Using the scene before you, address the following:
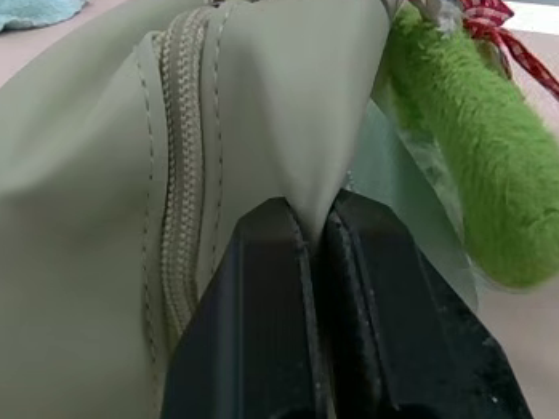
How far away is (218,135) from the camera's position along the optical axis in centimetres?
10.2

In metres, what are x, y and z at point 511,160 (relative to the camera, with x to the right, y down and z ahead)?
(0.039, -0.008, 0.107)

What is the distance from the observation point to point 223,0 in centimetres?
11.7

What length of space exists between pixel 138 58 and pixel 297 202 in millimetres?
41

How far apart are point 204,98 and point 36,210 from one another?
35mm

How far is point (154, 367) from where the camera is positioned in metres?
0.113

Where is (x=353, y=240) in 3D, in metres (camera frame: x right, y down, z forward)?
(0.009, 0.004, 0.076)

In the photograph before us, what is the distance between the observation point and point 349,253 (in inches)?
2.93

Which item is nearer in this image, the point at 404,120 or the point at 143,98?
the point at 143,98

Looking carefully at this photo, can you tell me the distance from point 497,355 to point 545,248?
49mm

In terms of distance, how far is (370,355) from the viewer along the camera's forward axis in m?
0.064

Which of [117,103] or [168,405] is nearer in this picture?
[168,405]

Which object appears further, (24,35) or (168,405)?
(24,35)

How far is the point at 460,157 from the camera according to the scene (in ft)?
0.389

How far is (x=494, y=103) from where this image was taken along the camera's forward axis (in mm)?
115

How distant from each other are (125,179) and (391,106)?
0.061 meters

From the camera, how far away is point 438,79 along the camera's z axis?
0.129 meters
